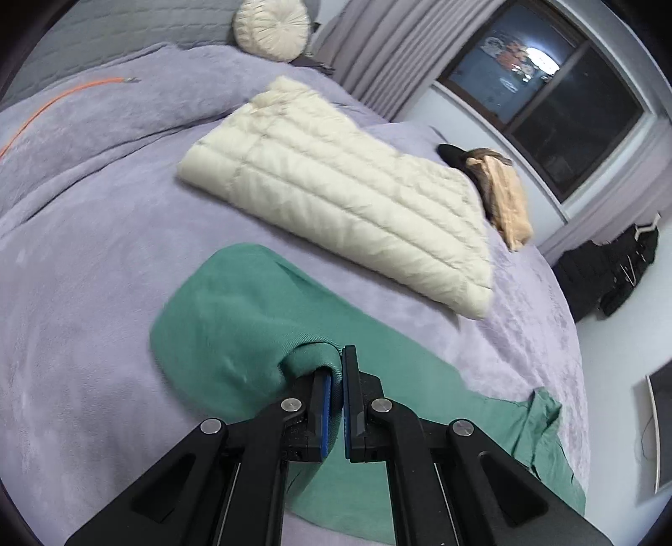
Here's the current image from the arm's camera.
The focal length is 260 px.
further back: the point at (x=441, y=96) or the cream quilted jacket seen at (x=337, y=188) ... The point at (x=441, y=96)
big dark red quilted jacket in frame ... N
